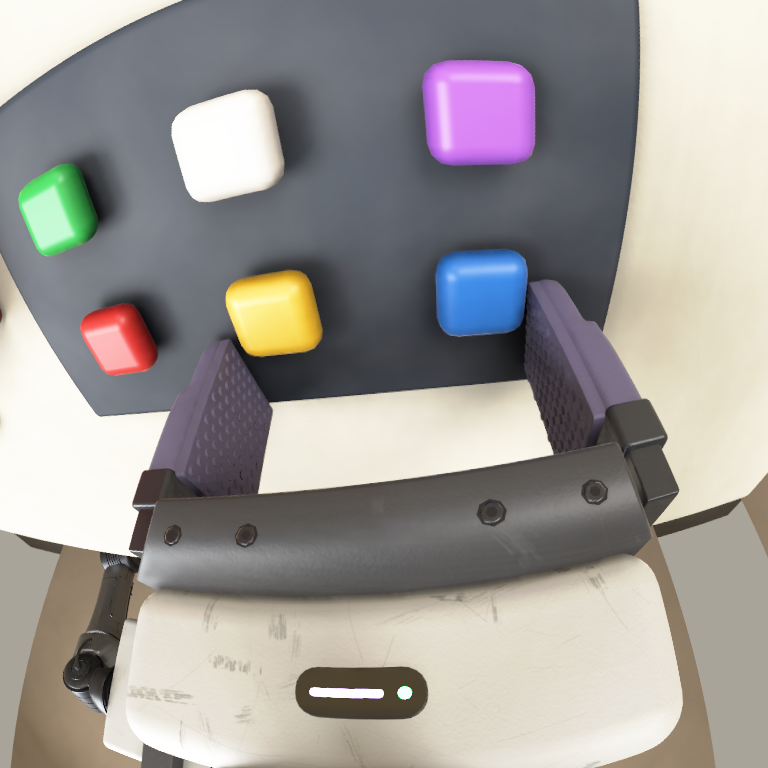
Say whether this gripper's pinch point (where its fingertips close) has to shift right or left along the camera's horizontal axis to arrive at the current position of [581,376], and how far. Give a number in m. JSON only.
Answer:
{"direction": "right", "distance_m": 0.045}

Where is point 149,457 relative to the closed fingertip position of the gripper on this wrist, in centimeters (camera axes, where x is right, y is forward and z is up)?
(-12.8, 5.9, -5.0)

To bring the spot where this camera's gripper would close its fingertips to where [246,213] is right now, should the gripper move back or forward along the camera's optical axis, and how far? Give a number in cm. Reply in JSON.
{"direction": "back", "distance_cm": 3.2}

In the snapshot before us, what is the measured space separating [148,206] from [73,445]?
17.2 cm

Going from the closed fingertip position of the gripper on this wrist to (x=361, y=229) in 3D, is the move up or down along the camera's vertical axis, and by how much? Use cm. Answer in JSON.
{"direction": "up", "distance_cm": 3.2}

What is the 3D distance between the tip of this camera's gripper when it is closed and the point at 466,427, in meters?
0.064

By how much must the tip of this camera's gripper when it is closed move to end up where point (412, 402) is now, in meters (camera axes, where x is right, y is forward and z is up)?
(0.012, 0.032, -0.018)

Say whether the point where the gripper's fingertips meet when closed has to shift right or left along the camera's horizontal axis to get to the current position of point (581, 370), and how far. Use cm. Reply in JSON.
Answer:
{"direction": "right", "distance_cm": 4.6}

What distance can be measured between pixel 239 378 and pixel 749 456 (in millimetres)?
346

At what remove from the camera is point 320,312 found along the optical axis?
12.2 centimetres

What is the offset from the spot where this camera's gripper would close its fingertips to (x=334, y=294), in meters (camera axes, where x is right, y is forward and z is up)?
(-0.015, -0.014, 0.017)

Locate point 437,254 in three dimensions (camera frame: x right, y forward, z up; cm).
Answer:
(1.5, 10.9, 3.7)

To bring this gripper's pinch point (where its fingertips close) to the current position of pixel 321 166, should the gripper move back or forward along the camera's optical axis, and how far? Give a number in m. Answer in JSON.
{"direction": "back", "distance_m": 0.040}

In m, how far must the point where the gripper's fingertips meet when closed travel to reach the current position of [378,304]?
0.018

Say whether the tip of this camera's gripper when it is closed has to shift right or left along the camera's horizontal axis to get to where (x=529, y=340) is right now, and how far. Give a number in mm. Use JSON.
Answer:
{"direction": "right", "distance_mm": 46}

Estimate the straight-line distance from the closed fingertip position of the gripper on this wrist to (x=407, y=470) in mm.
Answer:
85

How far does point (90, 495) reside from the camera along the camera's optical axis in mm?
225

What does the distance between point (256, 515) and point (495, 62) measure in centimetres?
10.6

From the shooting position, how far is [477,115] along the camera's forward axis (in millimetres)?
71

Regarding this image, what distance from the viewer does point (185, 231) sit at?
100mm
